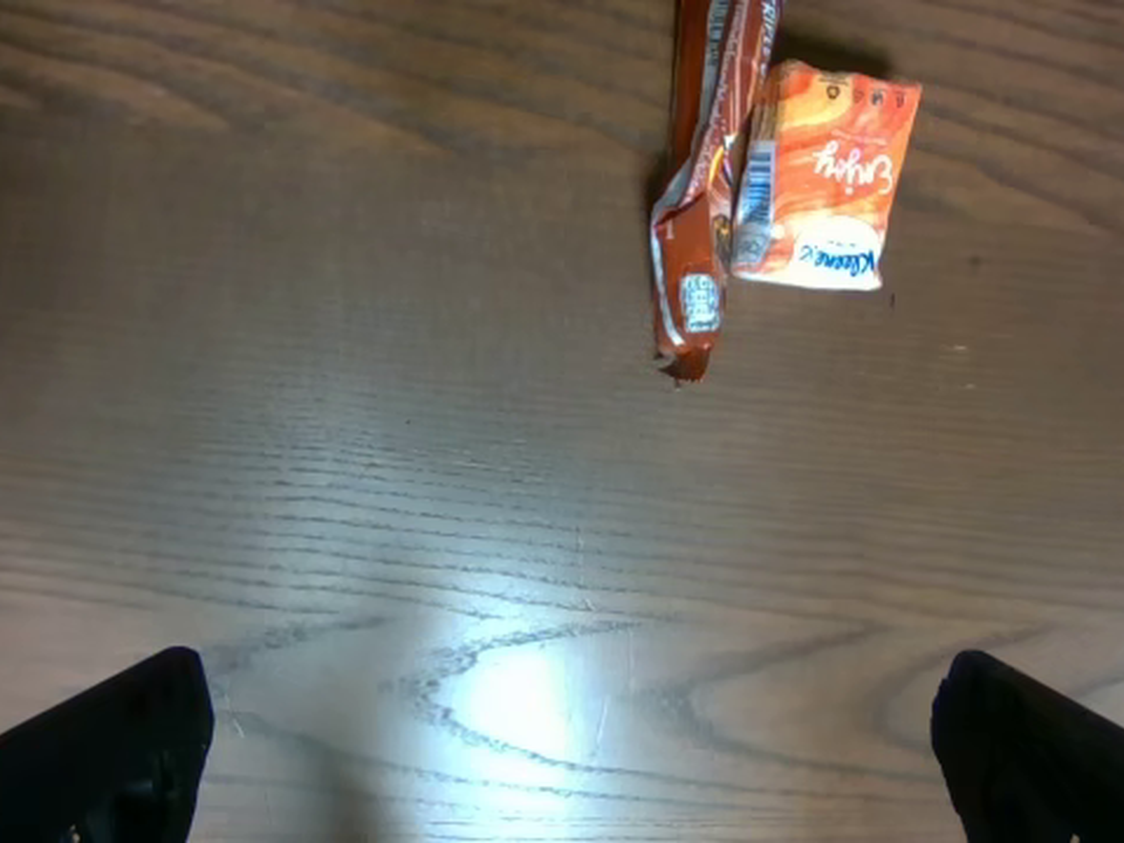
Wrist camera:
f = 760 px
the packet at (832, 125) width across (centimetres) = 5.3
